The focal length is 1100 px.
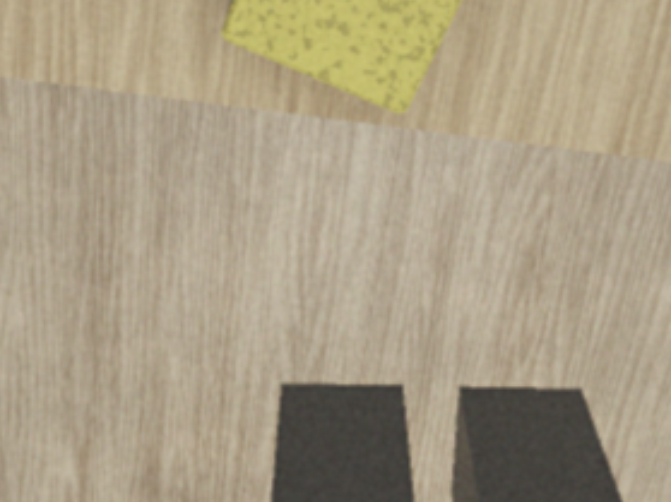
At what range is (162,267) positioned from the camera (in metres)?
0.454

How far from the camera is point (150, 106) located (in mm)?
424

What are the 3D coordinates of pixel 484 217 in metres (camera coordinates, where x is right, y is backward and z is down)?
(0.060, -0.445, -0.014)

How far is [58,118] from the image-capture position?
0.426 metres

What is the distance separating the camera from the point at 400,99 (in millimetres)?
395

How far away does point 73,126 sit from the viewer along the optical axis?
1.401ft

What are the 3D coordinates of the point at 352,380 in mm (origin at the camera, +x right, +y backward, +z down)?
(7, -479, 56)

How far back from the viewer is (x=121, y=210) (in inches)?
17.43

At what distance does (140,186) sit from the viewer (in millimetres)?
438

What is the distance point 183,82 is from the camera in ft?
1.374

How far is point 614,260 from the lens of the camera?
45.4 centimetres
